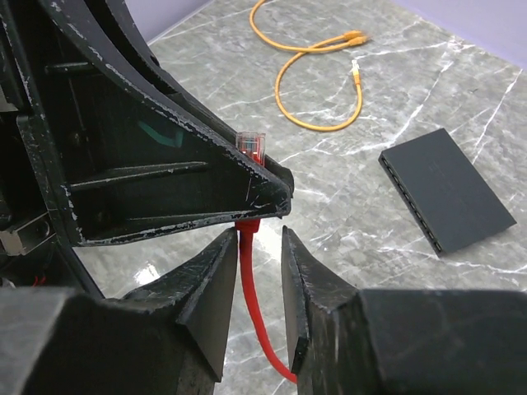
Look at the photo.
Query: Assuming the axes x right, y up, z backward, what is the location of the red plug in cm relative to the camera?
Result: (-0.7, 2.1, -13.7)
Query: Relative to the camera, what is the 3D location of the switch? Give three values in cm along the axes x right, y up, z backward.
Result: (23.5, 0.8, -42.1)
